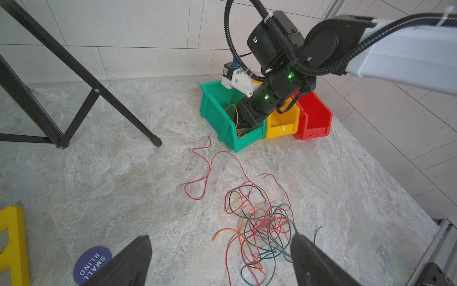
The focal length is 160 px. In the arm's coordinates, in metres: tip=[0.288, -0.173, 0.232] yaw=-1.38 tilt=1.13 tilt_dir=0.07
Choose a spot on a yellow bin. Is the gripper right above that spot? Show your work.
Yellow bin: at (280, 128)
Spot straight below the gripper: (188, 265)
Gap right in the picture ≈ 0.214 m
Gap up in the picture ≈ 0.301 m
Picture right, in the arm's axes = (cos(yaw), sin(yaw)) = (cos(-1.38), sin(-1.38)) = (0.190, -0.982)
Picture up, in the arm's axes = (-sin(yaw), cos(yaw)) = (0.982, 0.190)
Move = gap right × picture right + gap up × picture up = 0.214 × (0.190, -0.982) + 0.301 × (0.982, 0.190) = (0.336, -0.153) m
Goal = tip + move = (0.288, -0.173) + (0.336, -0.153) = (0.624, -0.326) m
Distance to move = √(0.336² + (-0.153)²) = 0.369 m
Lined up (within 0.02 m)? 0.369 ≥ 0.02, so no
